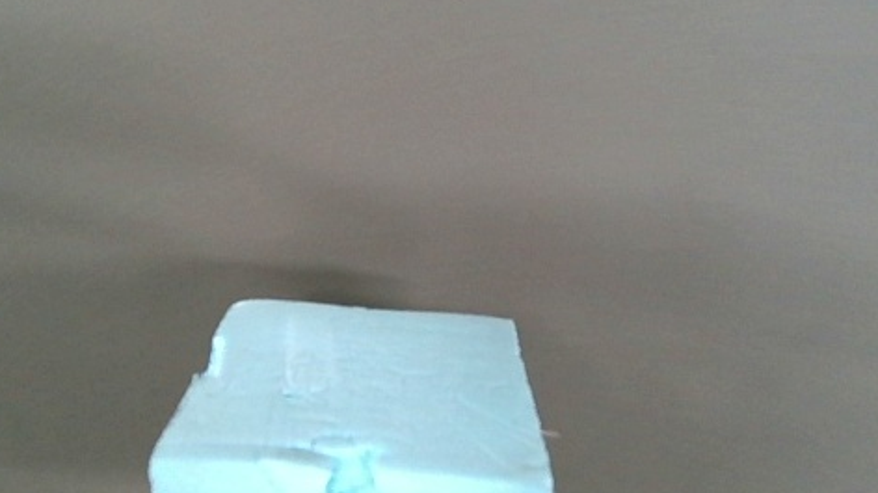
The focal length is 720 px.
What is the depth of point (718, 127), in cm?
19.6
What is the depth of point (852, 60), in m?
0.193
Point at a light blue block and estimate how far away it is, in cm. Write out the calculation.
Pixel: (350, 471)
Opposite edges: (153, 488), (551, 488)
Size in the image = 551 - 153 = 398 px
True size ≈ 5.9 cm
Distance = focal length × true size / size in the image = 720 × 5.9 / 398 = 10.7 cm
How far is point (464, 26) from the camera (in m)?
0.182
